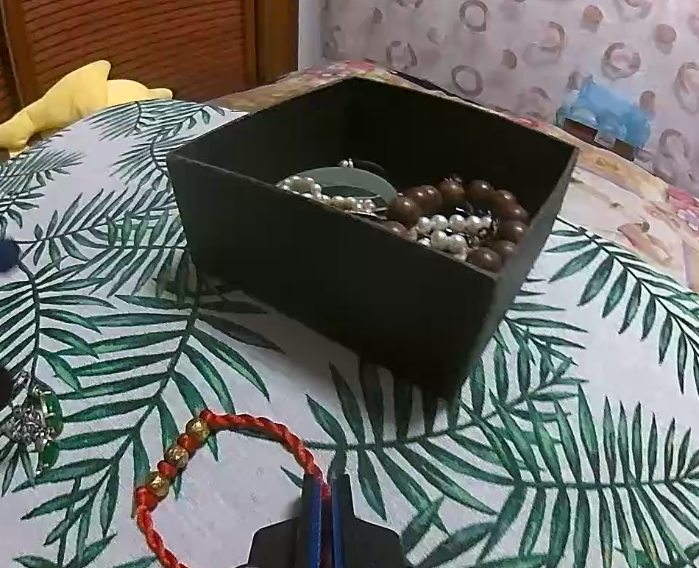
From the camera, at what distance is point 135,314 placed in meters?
0.17

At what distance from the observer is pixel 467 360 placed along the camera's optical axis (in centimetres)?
13.1

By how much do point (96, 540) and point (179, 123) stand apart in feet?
1.04

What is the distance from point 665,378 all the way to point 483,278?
4.79 inches

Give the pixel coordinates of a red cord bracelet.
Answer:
[163,483]

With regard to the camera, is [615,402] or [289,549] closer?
[289,549]

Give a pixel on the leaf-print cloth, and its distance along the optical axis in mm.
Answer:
(586,471), 128 mm

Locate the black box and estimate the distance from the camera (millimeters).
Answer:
(329, 295), 151 millimeters

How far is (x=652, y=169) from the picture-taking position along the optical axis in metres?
1.59

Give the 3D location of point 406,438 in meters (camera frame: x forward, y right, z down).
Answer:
(0.136, 0.018, 0.048)

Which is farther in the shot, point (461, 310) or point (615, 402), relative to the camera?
point (615, 402)

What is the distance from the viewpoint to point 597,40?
1.47m

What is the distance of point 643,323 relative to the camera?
7.30 inches

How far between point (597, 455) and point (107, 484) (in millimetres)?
165

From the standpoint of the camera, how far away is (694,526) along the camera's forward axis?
0.360 ft

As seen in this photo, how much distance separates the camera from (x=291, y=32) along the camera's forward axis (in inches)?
81.97

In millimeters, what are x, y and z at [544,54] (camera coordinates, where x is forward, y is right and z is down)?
(1626, 816, -1013)

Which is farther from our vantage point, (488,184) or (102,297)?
(488,184)

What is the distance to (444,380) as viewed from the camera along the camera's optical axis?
14.1 centimetres

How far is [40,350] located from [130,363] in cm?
4.8
